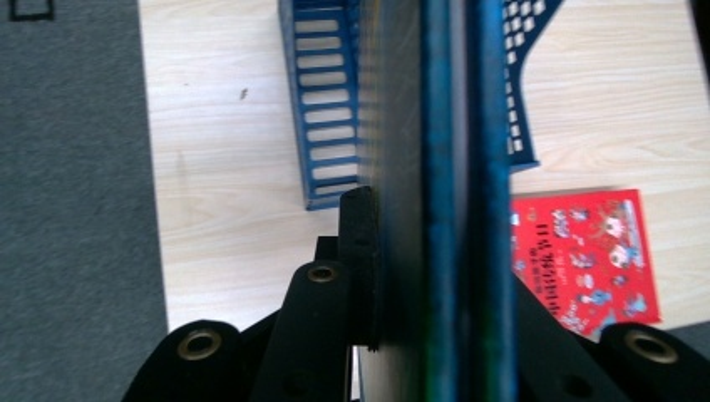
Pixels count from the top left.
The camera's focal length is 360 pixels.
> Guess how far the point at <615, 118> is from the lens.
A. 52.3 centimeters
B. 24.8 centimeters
A
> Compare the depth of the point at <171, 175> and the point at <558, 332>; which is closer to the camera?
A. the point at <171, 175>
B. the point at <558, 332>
B
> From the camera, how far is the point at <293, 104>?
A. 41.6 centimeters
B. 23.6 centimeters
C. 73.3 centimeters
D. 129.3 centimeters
A
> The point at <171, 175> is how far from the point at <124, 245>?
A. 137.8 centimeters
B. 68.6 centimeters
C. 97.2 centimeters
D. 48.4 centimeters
B
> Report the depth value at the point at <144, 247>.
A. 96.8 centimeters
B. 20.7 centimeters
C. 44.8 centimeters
A
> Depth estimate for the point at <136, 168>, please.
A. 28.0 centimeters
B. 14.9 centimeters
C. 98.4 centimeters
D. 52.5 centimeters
C
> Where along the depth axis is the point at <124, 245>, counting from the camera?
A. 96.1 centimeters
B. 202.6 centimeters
A
